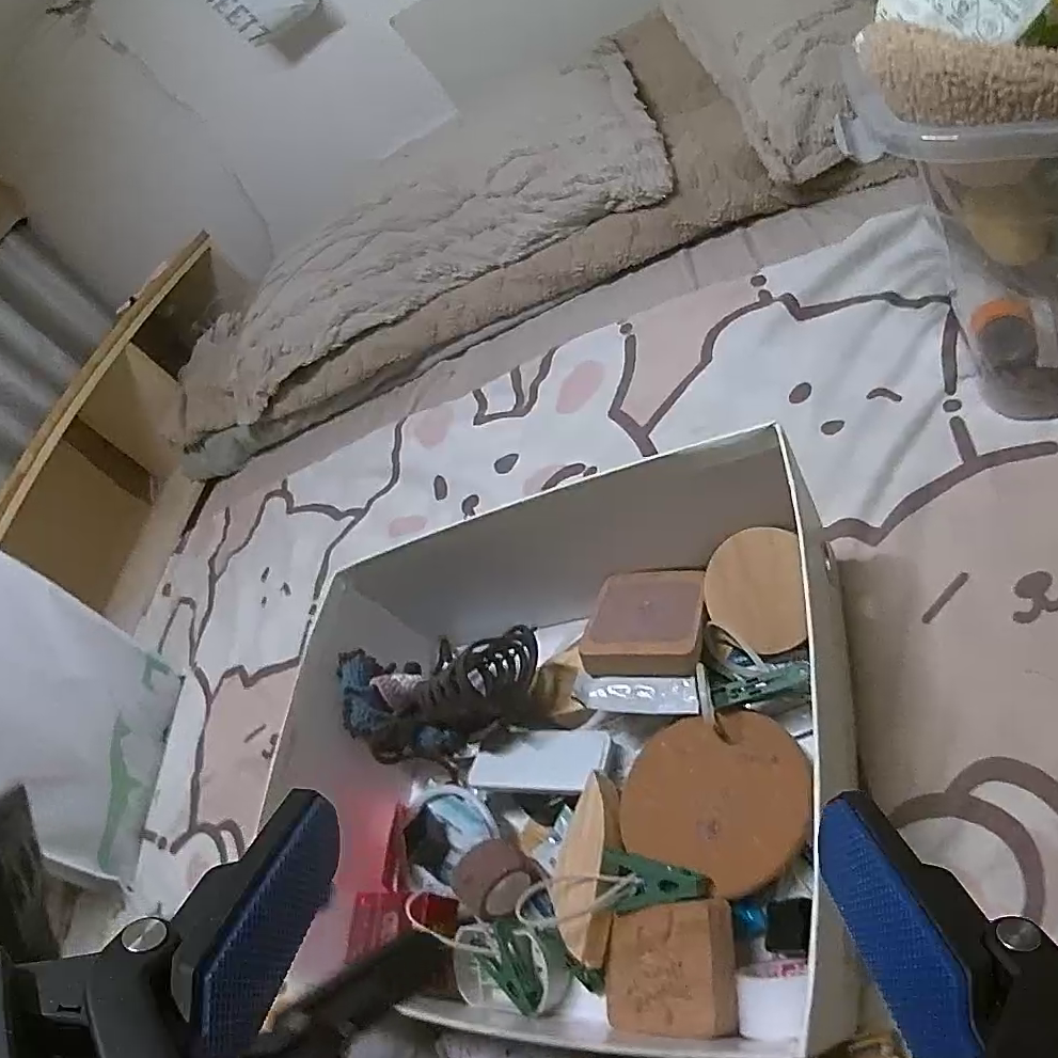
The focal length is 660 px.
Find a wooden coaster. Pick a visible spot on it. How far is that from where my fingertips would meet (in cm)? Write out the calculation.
Where the fingertips would meet: at (587, 799), depth ~ 12.9 cm
Wooden coaster: at (756, 603), depth ~ 34.1 cm
Ahead = object depth - fingertip depth = 34.1 - 12.9 = 21.2 cm
Right of the fingertips ~ 9.1 cm
Down from the fingertips ~ -4.4 cm
Total distance = sqrt(ahead**2 + right**2 + down**2) = sqrt(21.2**2 + 9.1**2 + (-4.4)**2) = 23.5 cm
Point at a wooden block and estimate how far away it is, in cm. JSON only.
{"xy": [673, 956], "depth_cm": 26.5}
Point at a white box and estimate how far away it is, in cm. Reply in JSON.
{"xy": [531, 561], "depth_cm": 40.1}
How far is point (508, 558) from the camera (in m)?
0.401
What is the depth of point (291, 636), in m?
0.625
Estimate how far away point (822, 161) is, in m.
0.525
